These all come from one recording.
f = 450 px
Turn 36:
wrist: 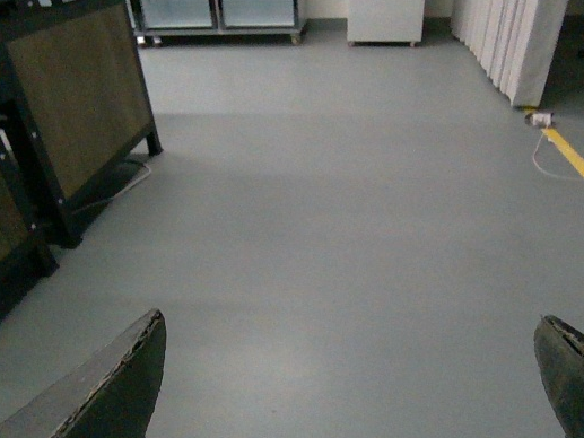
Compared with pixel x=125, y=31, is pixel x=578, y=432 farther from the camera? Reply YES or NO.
NO.
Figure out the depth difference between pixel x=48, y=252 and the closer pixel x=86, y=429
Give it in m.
Roughly 1.136m.
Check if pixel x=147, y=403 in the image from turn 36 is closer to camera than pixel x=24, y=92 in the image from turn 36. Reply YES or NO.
YES.
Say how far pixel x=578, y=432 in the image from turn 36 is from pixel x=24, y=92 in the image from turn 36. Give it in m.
Roughly 1.328m.
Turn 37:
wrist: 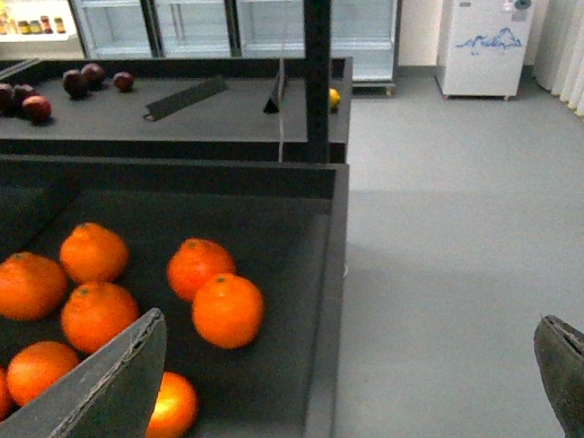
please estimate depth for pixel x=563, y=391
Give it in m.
Roughly 0.086m.
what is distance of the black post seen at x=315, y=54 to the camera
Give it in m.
Roughly 0.811m.
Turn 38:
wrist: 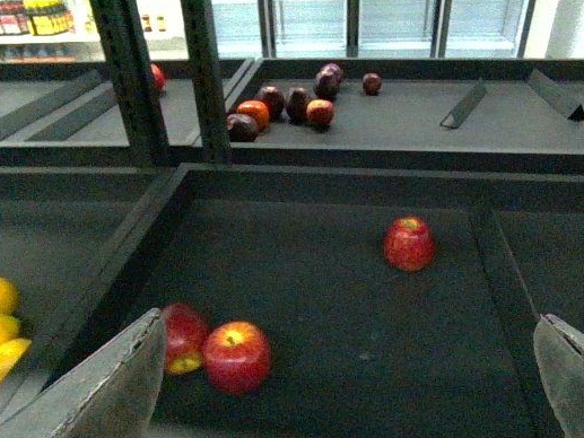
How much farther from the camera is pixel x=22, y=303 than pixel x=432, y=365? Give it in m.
Roughly 0.158m.
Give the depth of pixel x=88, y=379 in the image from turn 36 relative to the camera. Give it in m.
Roughly 0.075m.
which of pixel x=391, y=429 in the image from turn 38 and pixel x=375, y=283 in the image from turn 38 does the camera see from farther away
Pixel x=375, y=283 in the image from turn 38.
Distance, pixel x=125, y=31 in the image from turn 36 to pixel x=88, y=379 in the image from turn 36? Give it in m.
Roughly 1.751m.
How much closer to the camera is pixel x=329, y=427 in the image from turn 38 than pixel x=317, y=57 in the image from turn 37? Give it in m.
0.314m.
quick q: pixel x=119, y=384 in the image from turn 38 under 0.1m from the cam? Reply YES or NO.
YES.
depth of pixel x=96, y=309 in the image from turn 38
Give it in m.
Roughly 0.597m.
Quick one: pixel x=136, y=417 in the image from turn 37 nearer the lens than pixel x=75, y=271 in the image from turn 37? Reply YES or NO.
YES.
